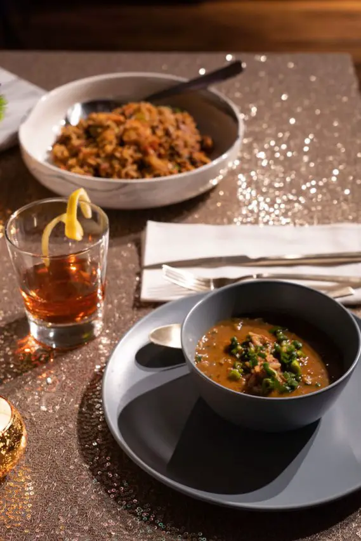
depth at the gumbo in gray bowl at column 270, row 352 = 70cm
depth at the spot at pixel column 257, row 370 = 68cm
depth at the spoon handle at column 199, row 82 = 102cm
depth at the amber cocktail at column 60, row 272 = 77cm
